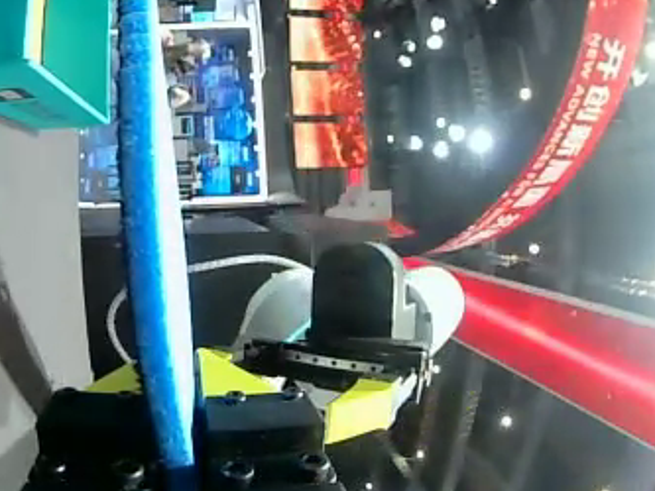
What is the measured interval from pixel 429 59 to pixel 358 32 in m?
1.46

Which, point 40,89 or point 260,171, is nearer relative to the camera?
point 40,89

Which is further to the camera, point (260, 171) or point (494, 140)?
point (260, 171)

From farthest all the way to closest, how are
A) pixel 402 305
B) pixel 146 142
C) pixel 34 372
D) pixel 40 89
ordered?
1. pixel 34 372
2. pixel 40 89
3. pixel 402 305
4. pixel 146 142

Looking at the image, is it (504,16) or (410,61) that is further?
(410,61)

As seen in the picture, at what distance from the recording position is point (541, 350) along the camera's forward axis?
3517 mm

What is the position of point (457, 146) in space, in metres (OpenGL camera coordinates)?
(1.989, 1.374, -5.870)

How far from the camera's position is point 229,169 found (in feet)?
21.20

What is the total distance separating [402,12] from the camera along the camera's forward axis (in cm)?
650.0

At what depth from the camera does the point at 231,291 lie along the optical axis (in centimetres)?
238.6

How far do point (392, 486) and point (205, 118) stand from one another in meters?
7.36

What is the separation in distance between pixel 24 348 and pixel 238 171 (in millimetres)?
6226

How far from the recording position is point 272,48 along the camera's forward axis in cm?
633.2

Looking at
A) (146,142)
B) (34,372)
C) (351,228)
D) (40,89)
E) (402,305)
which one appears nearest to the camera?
(146,142)

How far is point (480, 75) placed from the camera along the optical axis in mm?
5308

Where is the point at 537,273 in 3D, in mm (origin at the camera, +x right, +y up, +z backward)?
(2769, -425, -4892)

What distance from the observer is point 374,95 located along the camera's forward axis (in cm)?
700.8

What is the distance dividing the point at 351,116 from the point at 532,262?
3.89 metres

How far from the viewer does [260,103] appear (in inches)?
252.81

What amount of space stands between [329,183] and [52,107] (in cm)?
667.4

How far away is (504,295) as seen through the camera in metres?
4.28

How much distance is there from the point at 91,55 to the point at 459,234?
548.4 centimetres

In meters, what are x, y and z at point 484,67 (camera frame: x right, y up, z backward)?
(2.378, 2.335, -5.224)
